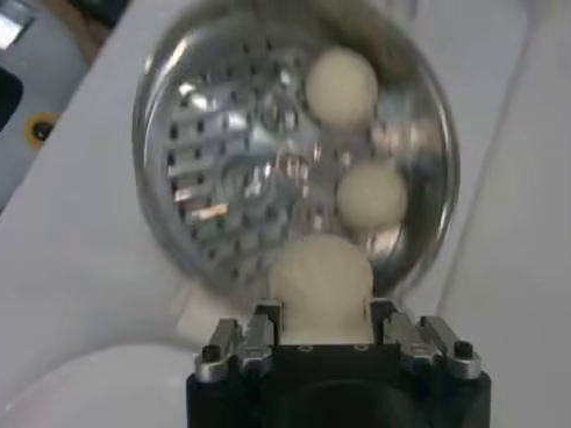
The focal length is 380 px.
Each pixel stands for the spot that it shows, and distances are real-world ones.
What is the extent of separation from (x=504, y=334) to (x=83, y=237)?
23.79 inches

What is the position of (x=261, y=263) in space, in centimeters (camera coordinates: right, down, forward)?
(-2.4, 4.8, 37.7)

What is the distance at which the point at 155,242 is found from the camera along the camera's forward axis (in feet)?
1.599

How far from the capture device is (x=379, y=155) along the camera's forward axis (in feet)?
1.330

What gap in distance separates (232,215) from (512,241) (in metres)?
0.452

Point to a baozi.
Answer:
[322,279]

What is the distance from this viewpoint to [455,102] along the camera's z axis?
2.146 ft

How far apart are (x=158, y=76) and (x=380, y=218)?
0.772 ft

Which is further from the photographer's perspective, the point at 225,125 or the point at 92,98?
the point at 92,98

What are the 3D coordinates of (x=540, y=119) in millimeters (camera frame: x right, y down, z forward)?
(427, -159, 618)

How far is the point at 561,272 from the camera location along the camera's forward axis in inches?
22.10

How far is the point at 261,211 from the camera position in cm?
38.1

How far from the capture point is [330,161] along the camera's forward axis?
0.398 meters

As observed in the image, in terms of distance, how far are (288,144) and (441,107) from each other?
0.157m

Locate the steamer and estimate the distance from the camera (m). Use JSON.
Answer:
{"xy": [164, 175], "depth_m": 0.350}

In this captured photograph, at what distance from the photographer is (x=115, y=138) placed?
0.487 meters

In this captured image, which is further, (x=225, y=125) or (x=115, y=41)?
(x=115, y=41)

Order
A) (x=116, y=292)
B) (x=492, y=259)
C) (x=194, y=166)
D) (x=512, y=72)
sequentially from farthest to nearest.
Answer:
(x=512, y=72) → (x=492, y=259) → (x=116, y=292) → (x=194, y=166)

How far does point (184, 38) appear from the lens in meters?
0.334
